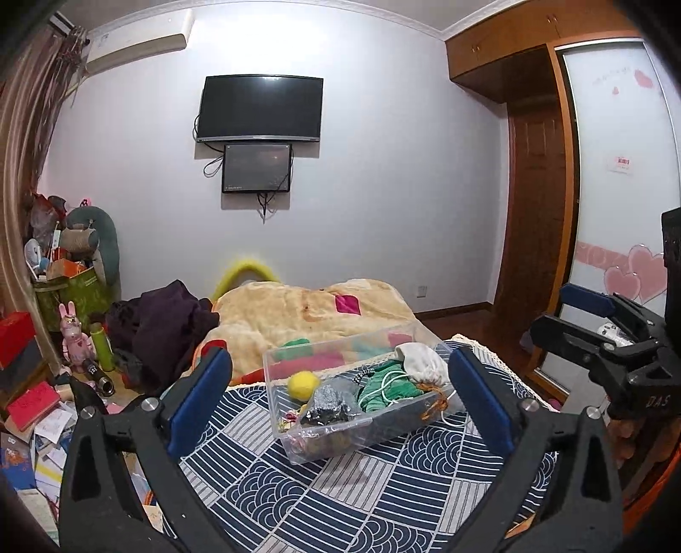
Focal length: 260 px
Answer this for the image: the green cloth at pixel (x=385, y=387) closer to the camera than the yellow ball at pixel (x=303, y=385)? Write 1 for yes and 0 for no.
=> 1
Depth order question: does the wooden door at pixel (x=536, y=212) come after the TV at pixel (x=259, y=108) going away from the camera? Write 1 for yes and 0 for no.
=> 1
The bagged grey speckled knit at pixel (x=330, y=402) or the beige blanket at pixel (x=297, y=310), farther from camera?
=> The beige blanket.
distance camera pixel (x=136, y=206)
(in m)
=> About 1.203 m from the camera.
